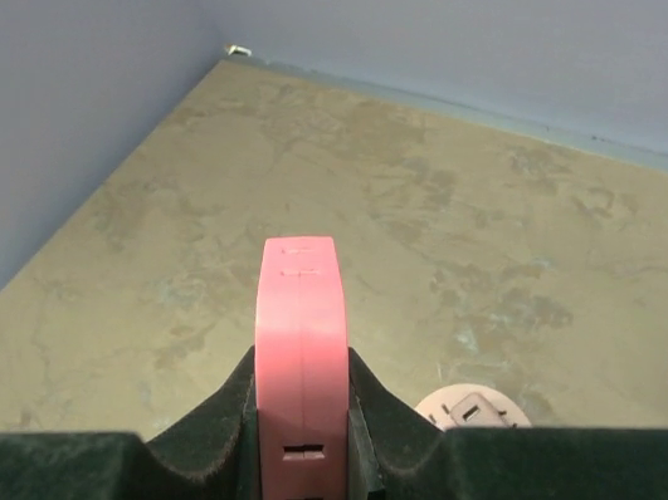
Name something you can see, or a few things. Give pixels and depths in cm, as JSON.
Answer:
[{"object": "pink slab", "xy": [302, 312], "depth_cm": 10.0}]

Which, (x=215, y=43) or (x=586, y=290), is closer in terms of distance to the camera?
(x=586, y=290)

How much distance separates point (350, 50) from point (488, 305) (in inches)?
15.24

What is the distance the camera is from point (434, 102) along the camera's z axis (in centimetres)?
65.9

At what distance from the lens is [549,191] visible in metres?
0.548

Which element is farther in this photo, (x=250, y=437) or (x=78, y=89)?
(x=78, y=89)

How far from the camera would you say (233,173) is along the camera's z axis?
678mm

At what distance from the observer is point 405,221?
0.572 meters

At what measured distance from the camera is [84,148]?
28.76 inches

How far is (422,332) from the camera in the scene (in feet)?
1.638

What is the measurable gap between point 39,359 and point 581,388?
1.799 ft

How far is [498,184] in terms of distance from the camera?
0.567 m

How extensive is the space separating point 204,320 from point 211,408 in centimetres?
49.2

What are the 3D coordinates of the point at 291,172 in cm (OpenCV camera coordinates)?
(-5.2, -9.2, 65.4)

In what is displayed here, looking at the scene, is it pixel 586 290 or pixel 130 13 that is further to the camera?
pixel 130 13

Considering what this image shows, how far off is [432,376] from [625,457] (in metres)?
0.455

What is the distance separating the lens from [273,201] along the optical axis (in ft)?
2.082

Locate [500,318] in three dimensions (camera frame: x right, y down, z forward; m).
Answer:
(0.146, 0.061, 0.488)
